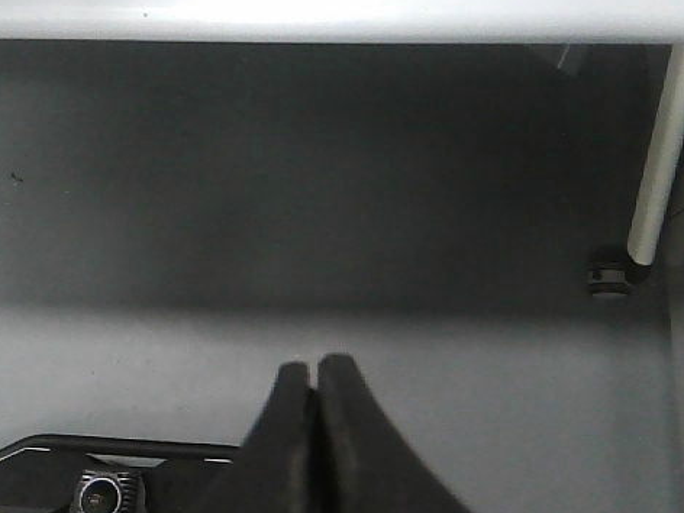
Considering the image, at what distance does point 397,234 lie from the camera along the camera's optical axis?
43.18 inches

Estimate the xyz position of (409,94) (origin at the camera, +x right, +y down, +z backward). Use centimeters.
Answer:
(10.8, -25.8, -113.6)

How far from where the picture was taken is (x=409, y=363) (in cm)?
106.2

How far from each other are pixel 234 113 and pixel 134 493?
0.581 metres

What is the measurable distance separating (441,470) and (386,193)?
41.1 cm

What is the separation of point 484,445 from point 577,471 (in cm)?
13.1

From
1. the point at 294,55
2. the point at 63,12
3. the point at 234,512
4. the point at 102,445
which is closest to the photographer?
the point at 234,512

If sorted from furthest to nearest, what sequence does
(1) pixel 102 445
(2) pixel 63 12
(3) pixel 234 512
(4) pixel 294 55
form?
(4) pixel 294 55 > (1) pixel 102 445 > (2) pixel 63 12 > (3) pixel 234 512

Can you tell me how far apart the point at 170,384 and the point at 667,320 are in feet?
2.412

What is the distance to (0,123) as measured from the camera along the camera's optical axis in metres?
1.152

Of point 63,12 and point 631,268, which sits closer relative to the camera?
point 63,12

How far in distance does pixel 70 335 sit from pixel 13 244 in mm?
177

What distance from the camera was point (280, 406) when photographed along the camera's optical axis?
0.099 m

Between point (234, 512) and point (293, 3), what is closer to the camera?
point (234, 512)

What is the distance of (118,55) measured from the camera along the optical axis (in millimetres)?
1156

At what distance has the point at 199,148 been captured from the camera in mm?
1129

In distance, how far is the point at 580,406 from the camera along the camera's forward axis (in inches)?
41.44

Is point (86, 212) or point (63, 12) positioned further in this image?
point (86, 212)

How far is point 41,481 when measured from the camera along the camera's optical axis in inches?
36.99

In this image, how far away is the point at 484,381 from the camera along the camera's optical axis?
1057mm

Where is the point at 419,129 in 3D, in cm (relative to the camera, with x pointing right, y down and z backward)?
(12.2, -20.0, -112.5)

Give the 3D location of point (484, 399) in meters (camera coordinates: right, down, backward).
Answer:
(0.204, 0.204, -1.052)

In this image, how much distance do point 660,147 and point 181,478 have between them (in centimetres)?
73.1
